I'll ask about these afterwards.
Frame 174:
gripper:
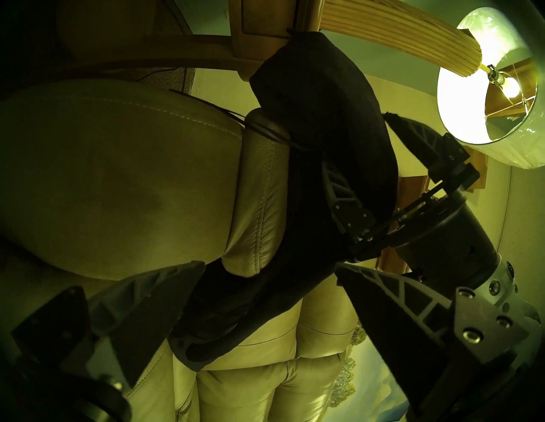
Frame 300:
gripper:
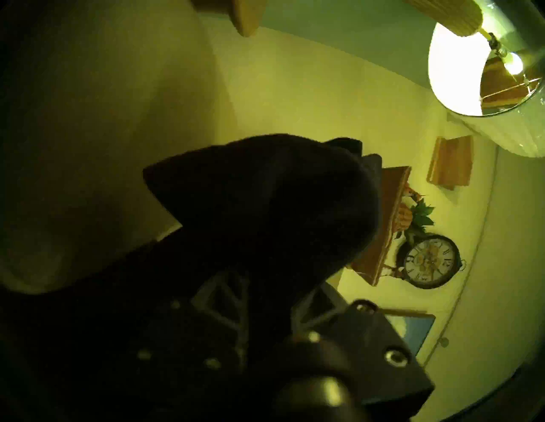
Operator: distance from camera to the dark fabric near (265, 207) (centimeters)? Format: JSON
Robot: {"result_cm": 11.0}
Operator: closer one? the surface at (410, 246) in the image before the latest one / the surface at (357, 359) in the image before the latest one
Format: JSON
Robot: {"result": "surface at (410, 246) in the image before the latest one"}
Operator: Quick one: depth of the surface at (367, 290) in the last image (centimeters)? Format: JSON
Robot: {"result_cm": 124.7}
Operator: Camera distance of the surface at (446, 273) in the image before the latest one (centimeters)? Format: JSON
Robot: {"result_cm": 14.7}
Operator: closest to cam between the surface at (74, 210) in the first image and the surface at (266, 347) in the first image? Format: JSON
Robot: {"result": "surface at (74, 210) in the first image"}
